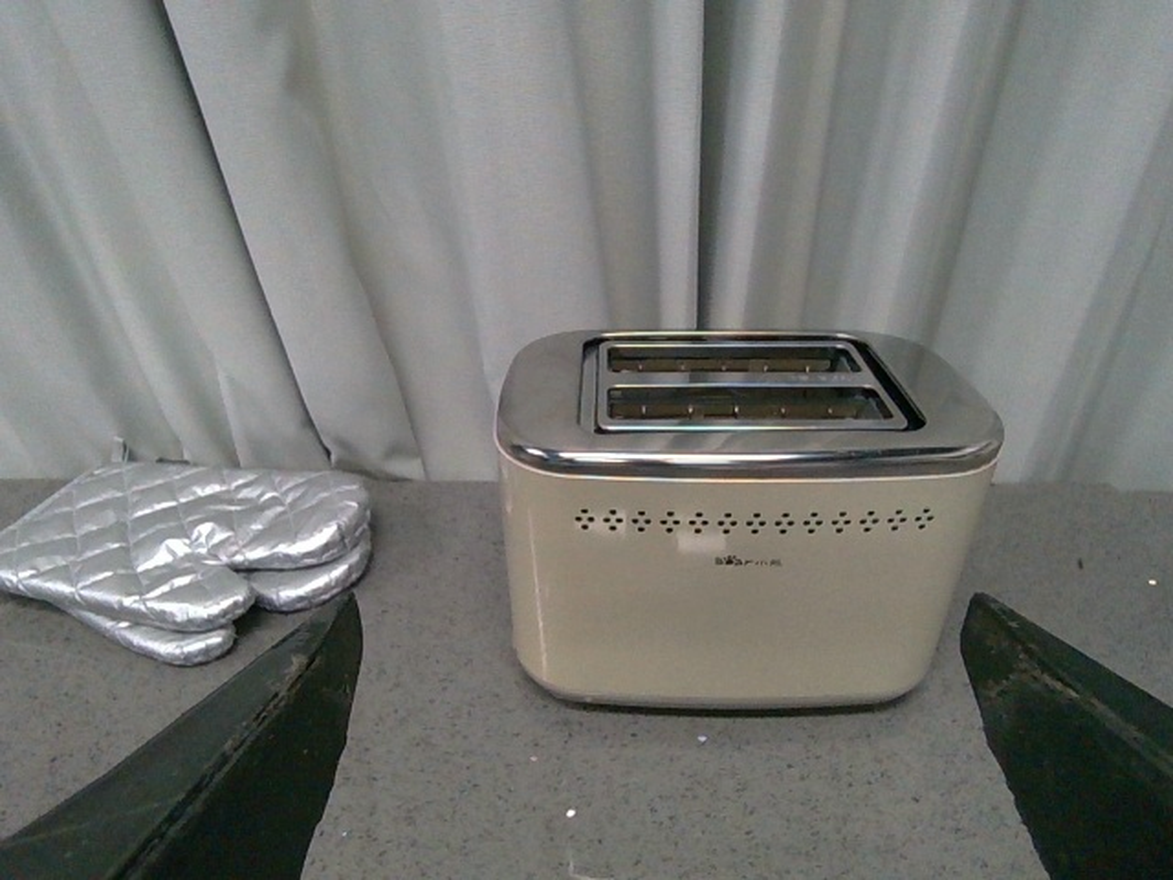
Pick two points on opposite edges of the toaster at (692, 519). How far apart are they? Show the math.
Real size ≈ 23.1 cm
Opposite edges: (504, 519), (977, 519)
Size in pixels = 977 - 504 = 473 px
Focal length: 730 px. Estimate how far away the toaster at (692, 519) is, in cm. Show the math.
Depth = focal length * real size / size in pixels = 730 * 23.1 / 473 = 35.7 cm
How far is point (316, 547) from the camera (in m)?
0.498
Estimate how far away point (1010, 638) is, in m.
0.090
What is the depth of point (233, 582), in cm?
47.3
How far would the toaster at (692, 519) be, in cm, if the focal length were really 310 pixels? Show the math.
Depth = focal length * real size / size in pixels = 310 * 23.1 / 473 = 15.1 cm
